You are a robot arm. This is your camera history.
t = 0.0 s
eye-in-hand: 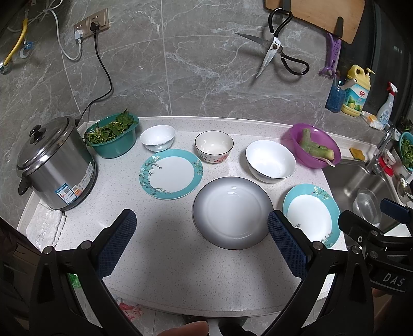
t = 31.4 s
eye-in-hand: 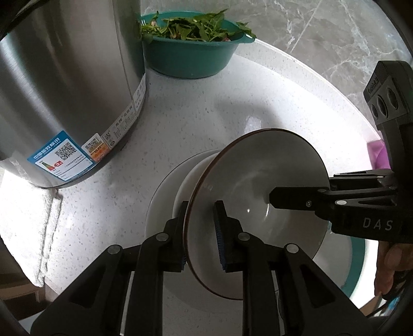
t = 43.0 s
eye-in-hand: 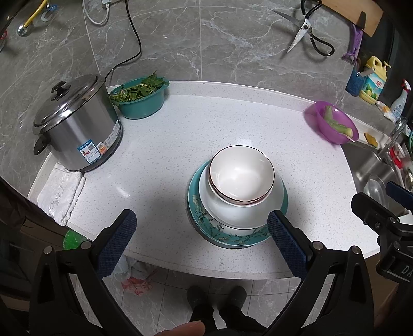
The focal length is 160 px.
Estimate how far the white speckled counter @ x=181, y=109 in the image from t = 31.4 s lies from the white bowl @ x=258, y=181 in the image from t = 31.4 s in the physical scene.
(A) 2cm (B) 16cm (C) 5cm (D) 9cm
B
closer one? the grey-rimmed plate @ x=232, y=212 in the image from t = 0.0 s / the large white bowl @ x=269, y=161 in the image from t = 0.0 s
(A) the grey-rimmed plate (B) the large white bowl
A
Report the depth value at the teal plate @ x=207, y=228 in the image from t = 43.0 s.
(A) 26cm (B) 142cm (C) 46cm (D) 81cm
A
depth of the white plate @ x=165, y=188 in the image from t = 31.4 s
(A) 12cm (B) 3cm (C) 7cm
A
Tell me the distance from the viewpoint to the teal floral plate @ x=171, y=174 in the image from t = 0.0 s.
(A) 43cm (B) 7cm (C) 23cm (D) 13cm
A
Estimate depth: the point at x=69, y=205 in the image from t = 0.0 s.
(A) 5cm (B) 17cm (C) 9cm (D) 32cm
D
